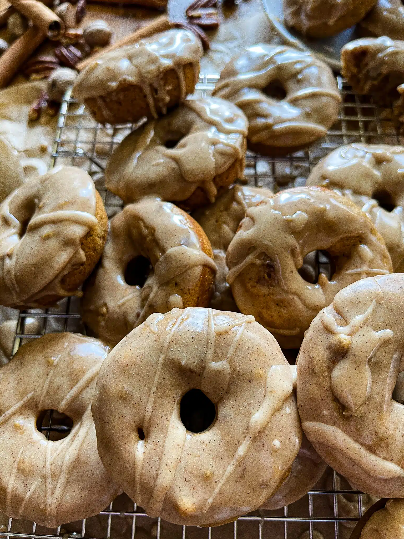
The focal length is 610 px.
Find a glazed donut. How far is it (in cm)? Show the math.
Location: (207, 449)
Opposite edges: (187, 309), (207, 524)
Apparent size = √((207 - 187)² + (524 - 309)²) = 216 px
Physical size ≈ 8.2 cm
Depth = focal length · physical size / apparent size = 610 · 8.2 / 216 = 23.2 cm
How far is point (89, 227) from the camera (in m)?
0.285
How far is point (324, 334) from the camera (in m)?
0.234
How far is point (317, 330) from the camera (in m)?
0.237
